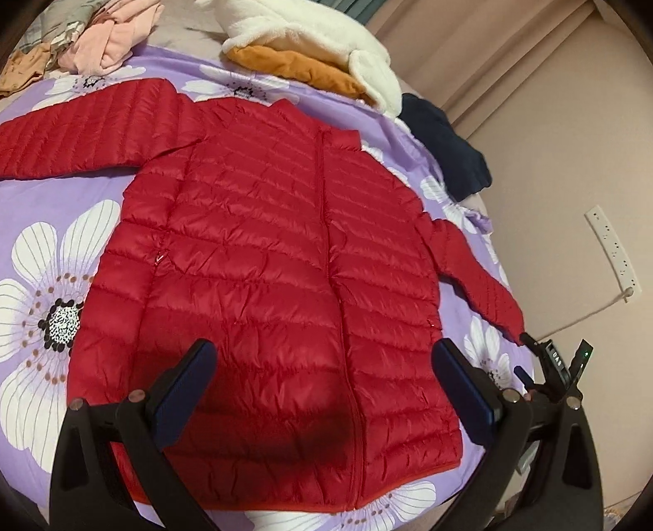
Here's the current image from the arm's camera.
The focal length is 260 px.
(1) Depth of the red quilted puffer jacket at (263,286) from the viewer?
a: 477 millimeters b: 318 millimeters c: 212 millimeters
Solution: c: 212 millimeters
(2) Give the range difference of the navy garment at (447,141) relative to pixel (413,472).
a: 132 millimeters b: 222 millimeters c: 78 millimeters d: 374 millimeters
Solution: d: 374 millimeters
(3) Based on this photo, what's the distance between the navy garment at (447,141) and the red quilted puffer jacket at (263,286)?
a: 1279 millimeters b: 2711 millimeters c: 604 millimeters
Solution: c: 604 millimeters
